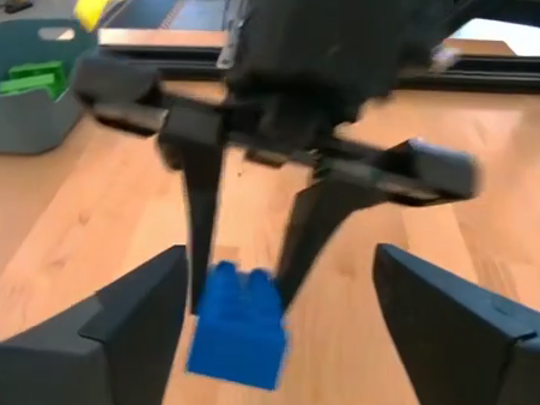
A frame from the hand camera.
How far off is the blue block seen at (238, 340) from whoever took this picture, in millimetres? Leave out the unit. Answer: 128
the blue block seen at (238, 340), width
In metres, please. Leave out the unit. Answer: 0.030
